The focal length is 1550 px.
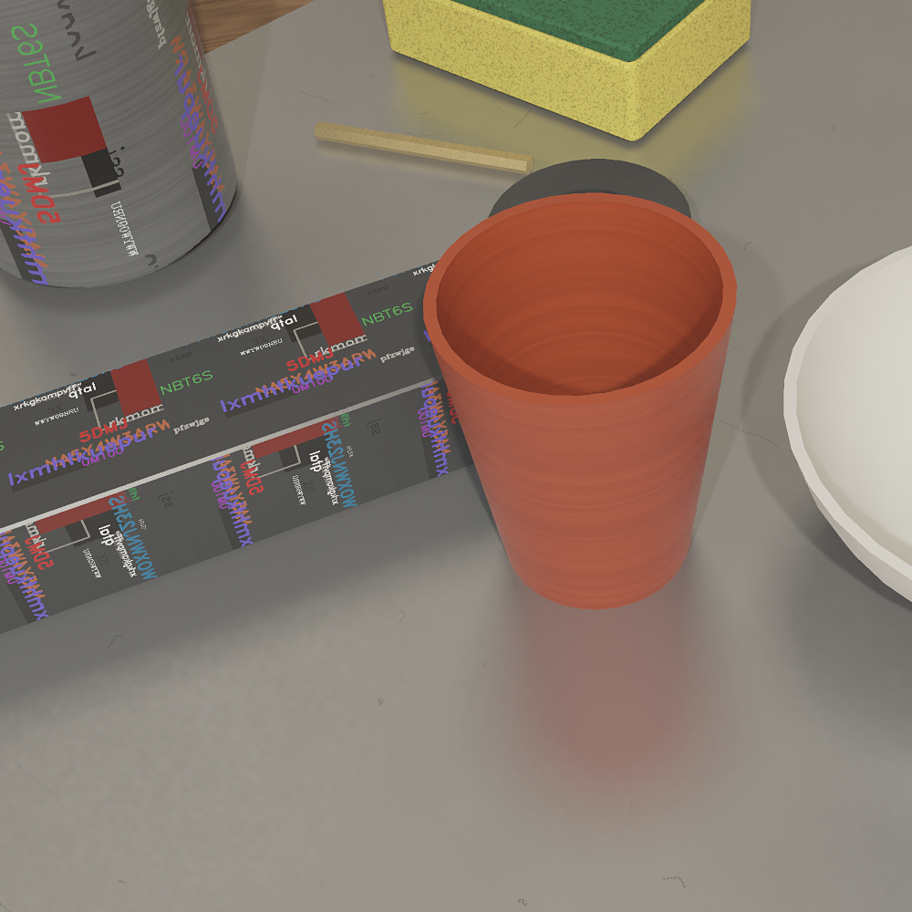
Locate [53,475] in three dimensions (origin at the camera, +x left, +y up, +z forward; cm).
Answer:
(10.4, -0.5, 39.7)

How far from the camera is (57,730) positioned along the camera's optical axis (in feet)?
1.28

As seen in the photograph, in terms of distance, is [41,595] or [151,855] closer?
[151,855]

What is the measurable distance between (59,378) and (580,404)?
213mm

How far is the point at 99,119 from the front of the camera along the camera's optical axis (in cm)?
45.4

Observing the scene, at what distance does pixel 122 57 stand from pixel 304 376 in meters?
0.12

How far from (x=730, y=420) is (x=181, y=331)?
17.4 centimetres

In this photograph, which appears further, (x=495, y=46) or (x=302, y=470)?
(x=495, y=46)

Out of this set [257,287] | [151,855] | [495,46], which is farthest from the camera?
[495,46]

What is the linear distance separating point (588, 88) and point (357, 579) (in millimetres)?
201

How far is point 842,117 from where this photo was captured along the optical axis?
1.700 ft

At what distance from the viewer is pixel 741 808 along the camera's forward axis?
0.35 metres

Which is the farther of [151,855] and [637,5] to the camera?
[637,5]

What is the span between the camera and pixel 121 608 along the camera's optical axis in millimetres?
414

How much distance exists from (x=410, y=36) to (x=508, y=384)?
0.21 meters

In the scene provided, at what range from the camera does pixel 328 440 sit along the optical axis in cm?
40.6

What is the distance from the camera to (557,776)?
0.36 m

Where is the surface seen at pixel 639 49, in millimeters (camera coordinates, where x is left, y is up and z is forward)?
(-59, 130, 496)

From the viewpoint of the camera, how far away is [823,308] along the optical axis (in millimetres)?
395

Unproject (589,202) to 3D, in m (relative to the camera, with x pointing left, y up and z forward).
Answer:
(-0.032, 0.061, 0.369)

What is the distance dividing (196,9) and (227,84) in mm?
58

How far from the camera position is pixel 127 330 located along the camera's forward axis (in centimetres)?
48.9

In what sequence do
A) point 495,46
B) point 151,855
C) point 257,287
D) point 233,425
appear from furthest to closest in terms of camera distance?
point 495,46, point 257,287, point 233,425, point 151,855
